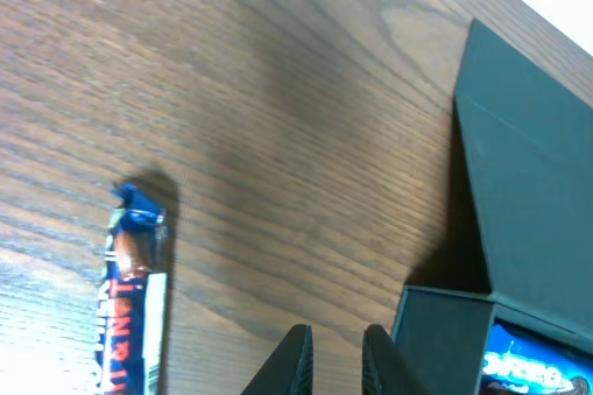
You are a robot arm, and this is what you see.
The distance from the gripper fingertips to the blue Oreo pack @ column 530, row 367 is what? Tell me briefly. It's 23 cm.
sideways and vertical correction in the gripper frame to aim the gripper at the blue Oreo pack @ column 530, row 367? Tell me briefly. You'd move 14 cm right and 14 cm down.
